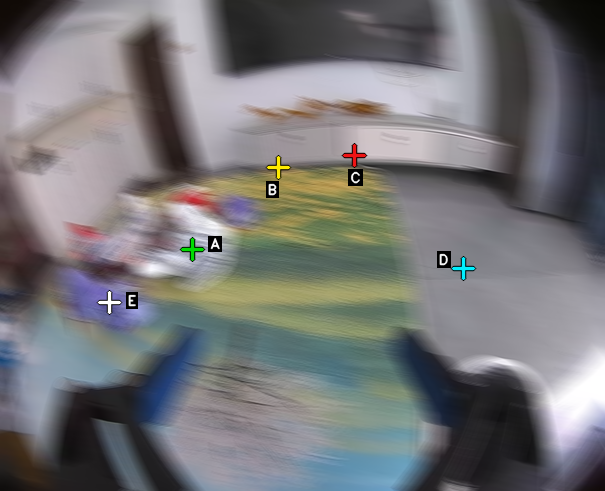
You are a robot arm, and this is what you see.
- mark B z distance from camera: 1.54 m
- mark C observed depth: 1.28 m
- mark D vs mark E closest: Mark E
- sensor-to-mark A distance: 0.19 m
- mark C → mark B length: 0.55 m
